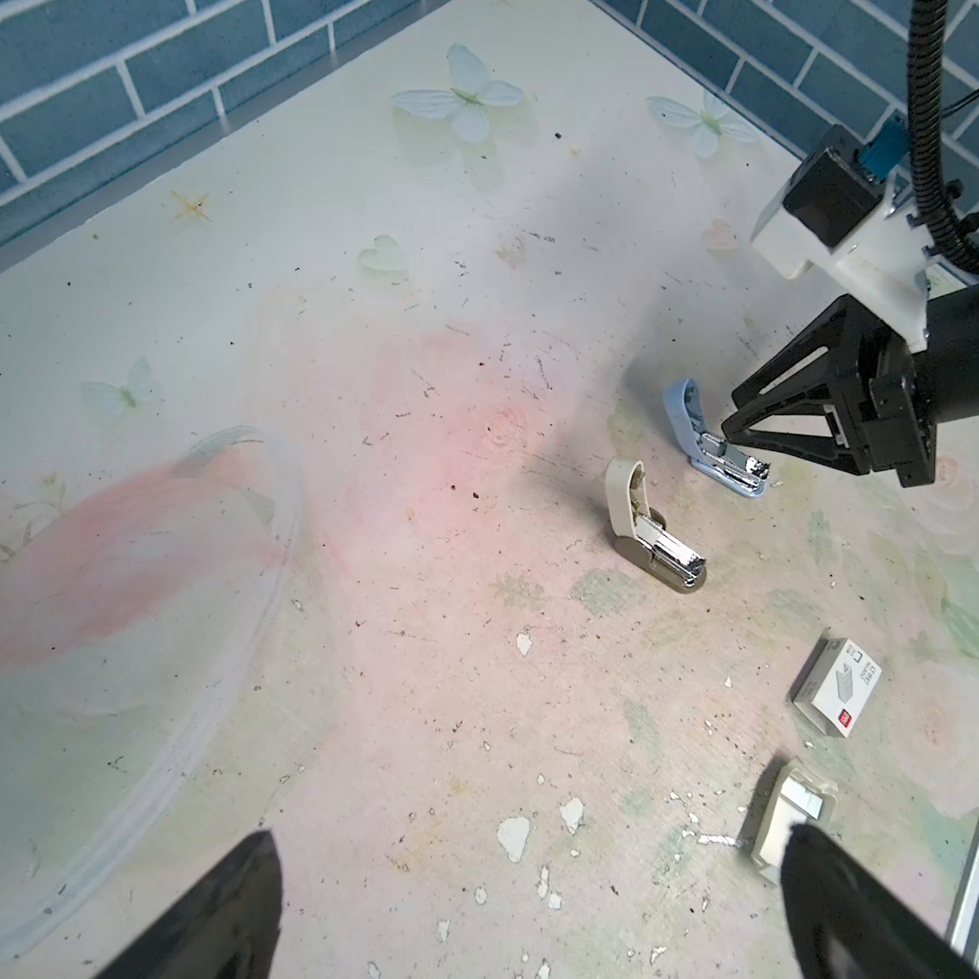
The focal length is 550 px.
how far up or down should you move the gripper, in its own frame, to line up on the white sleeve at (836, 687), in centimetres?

15.4 centimetres down

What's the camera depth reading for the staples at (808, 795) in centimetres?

~34.5 centimetres

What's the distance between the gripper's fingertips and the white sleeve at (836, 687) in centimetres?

~33.1 centimetres

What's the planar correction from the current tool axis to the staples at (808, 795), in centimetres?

18.0 centimetres right, 20.4 centimetres down

